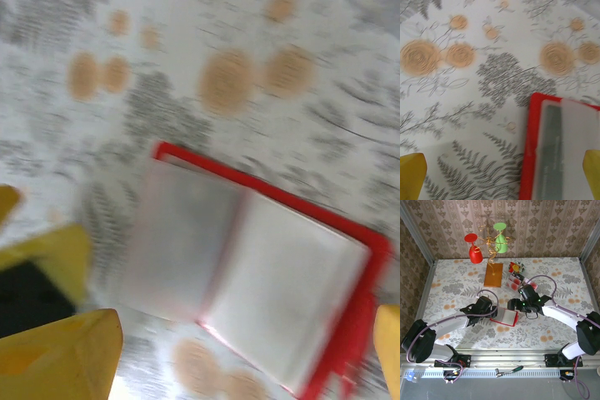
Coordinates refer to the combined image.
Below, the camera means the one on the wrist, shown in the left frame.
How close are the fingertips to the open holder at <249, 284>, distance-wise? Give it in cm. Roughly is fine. 11 centimetres
